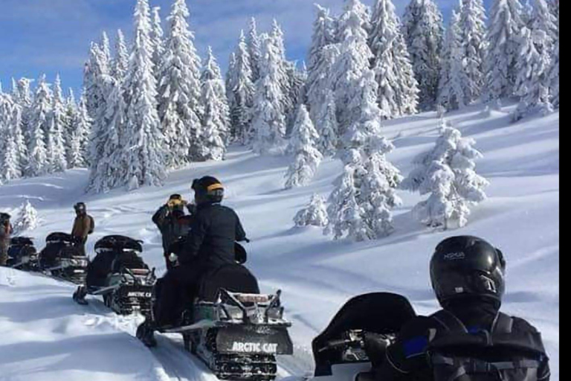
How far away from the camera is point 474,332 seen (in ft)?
10.6

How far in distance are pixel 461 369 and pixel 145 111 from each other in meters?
45.6

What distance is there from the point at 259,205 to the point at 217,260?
84.7ft

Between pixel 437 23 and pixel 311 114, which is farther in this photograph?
pixel 437 23

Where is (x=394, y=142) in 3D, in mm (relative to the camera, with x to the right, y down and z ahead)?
(6793, -2991, 44719)

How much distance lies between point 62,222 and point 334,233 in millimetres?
23250

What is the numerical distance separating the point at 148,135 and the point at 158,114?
171 inches

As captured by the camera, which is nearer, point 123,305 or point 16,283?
point 123,305

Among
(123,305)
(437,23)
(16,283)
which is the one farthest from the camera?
(437,23)

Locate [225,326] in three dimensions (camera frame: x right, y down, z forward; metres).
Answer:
(-0.58, 1.31, 6.94)

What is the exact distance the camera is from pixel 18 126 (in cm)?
7575

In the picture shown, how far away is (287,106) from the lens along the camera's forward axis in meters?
64.3

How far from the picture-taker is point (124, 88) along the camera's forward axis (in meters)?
48.7

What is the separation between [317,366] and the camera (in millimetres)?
4418

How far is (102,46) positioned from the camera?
77.3 meters

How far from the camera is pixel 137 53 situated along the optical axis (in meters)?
48.5

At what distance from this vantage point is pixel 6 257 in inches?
723

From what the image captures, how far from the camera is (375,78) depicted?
52.9 m

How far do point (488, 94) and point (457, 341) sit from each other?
51.4 m

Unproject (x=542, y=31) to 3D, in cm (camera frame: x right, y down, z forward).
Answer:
(1609, -994, 4491)

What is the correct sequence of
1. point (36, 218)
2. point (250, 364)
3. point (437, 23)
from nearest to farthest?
1. point (250, 364)
2. point (36, 218)
3. point (437, 23)

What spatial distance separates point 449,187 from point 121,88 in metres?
35.5

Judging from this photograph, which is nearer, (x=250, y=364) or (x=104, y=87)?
(x=250, y=364)
